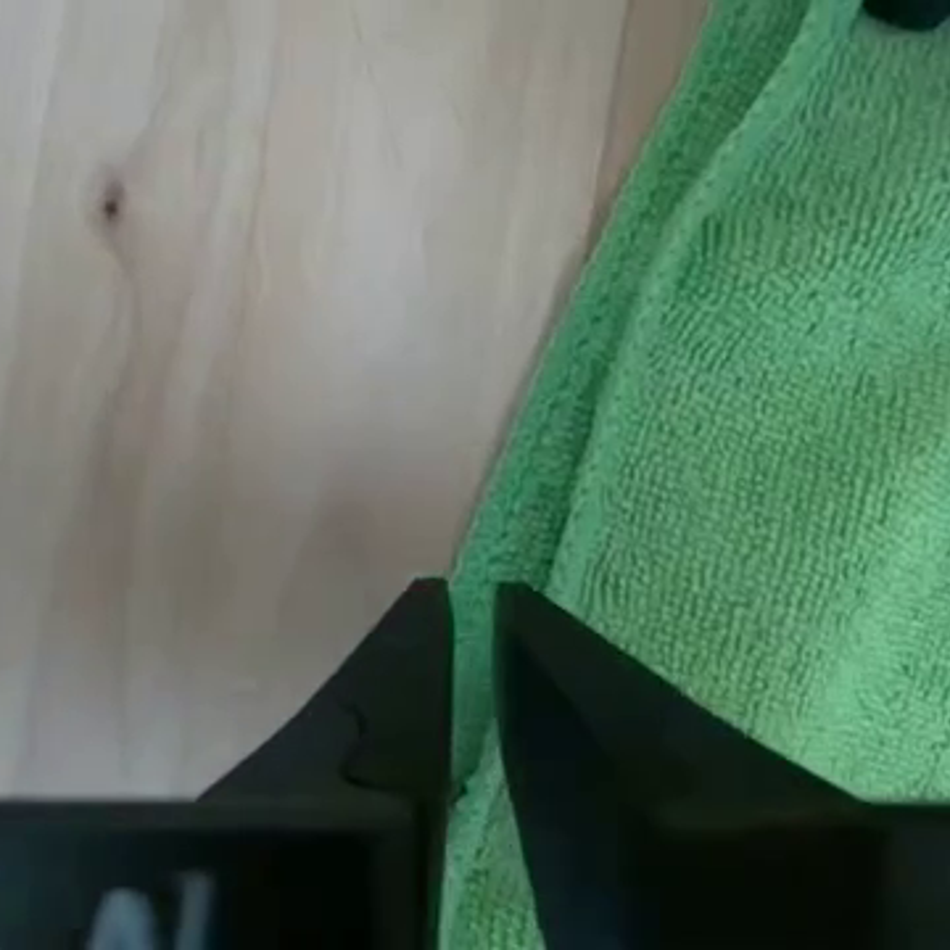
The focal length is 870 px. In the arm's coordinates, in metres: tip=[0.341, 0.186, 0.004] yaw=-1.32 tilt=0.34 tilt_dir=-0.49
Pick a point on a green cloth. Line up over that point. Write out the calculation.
Green cloth: pixel (872, 478)
Spot straight below the gripper: (448, 582)
Gap right in the image ≈ 0.058 m
Gap up in the image ≈ 0.016 m
Image right, in the arm's axes = (cos(yaw), sin(yaw)) = (cos(-1.32), sin(-1.32)) = (0.248, -0.969)
Image up, in the arm's axes = (-sin(yaw), cos(yaw)) = (0.969, 0.248)
Move = gap right × image right + gap up × image up = 0.058 × (0.248, -0.969) + 0.016 × (0.969, 0.248) = (0.030, -0.052) m
Target = tip + move = (0.341, 0.186) + (0.030, -0.052) = (0.371, 0.134) m
Distance to move = √(0.030² + (-0.052)²) = 0.060 m
Lined up before moving (within 0.02 m)? 0.060 ≥ 0.02, so no
